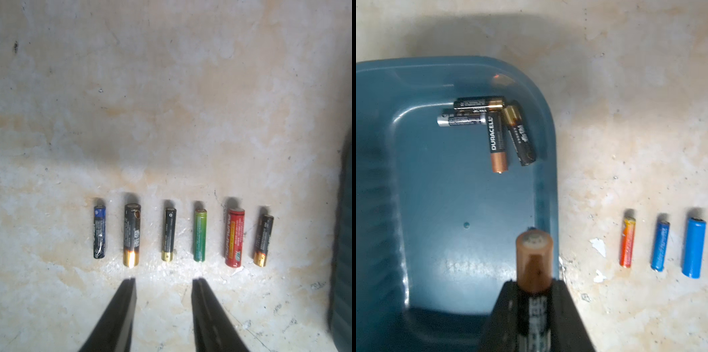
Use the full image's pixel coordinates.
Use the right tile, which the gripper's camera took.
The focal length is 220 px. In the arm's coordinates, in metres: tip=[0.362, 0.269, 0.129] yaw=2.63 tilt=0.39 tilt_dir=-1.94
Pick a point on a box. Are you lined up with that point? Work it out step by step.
Box: pixel (423, 195)
Spot straight below the gripper: (525, 294)
Error right in the image ≈ -0.103 m
Error up in the image ≈ 0.016 m
Image right, in the arm's axes = (cos(yaw), sin(yaw)) = (cos(2.63), sin(2.63)) = (-0.872, 0.490)
Image up, in the arm's axes = (-sin(yaw), cos(yaw)) = (-0.490, -0.872)
Move = error right × image right + error up × image up = -0.103 × (-0.872, 0.490) + 0.016 × (-0.490, -0.872) = (0.082, -0.064) m
Target = tip + move = (0.362, 0.269) + (0.082, -0.064) = (0.444, 0.205) m
Length of the move = √(0.082² + (-0.064)²) = 0.104 m
Lined up (within 0.02 m)? 0.104 ≥ 0.02, so no
